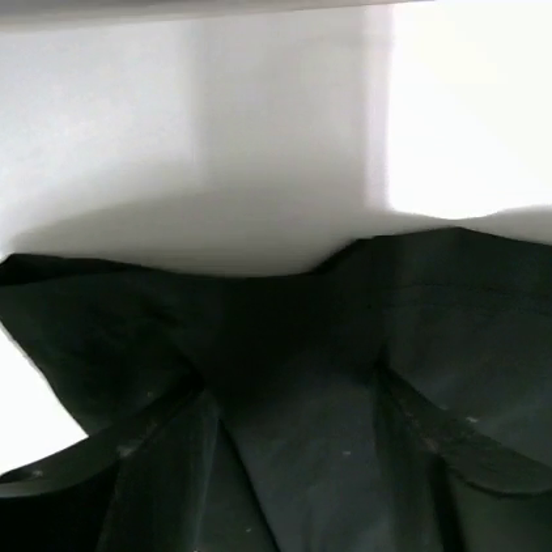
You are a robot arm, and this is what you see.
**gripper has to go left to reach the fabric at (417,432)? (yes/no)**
No

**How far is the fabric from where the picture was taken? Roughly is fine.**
9 cm

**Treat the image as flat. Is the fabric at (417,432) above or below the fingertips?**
Below

